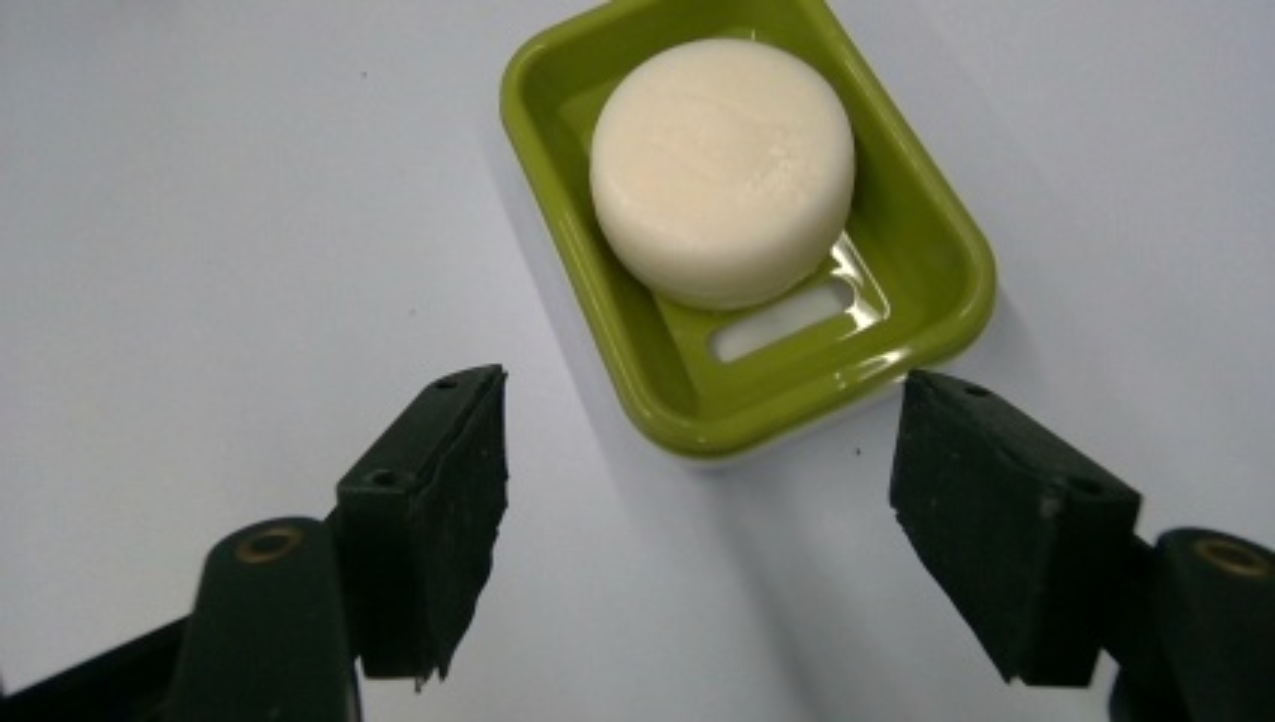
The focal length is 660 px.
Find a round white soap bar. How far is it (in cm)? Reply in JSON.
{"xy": [723, 169], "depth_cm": 15.1}
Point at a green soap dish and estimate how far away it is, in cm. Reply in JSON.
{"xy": [933, 257], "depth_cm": 15.9}
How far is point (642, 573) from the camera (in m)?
0.17
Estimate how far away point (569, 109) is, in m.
0.20
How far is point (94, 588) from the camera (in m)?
0.19
